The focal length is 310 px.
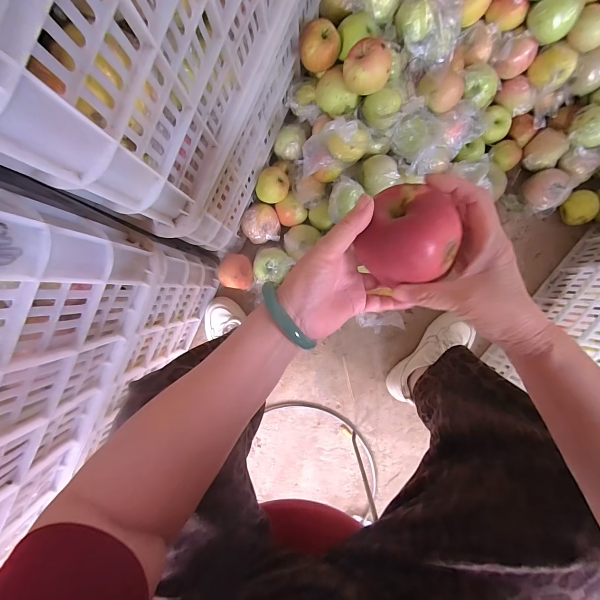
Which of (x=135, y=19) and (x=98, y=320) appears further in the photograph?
(x=98, y=320)

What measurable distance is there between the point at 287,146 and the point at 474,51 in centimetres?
38.2

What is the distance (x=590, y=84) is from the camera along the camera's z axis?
577 mm

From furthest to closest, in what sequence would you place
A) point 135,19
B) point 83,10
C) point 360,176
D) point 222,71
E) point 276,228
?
point 276,228 → point 360,176 → point 222,71 → point 135,19 → point 83,10

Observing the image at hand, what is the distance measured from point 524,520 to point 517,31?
2.516 feet

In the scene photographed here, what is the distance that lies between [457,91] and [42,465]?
83.6 centimetres

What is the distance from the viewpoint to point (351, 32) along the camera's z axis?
0.507 m

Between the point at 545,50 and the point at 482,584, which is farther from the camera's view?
the point at 545,50

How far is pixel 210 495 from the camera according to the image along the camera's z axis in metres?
0.292

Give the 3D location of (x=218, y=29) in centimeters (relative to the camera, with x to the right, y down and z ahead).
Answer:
(-8.4, -27.9, 32.2)

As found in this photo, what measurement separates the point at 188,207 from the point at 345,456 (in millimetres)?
629

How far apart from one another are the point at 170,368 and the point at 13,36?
0.273 metres

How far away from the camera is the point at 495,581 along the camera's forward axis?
284 mm

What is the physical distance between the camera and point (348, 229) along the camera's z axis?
0.242 metres

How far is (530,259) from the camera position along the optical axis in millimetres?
689

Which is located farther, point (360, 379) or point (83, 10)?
point (360, 379)

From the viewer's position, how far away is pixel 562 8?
0.512 metres

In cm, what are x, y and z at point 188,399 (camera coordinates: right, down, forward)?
(-8.9, 8.0, 25.0)

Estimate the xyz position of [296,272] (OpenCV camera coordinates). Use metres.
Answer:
(-0.002, -0.022, 0.248)

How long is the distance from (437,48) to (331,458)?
0.823 m

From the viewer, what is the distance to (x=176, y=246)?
692mm

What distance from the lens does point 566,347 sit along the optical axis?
0.771 feet

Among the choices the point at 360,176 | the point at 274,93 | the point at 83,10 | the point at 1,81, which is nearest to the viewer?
the point at 1,81
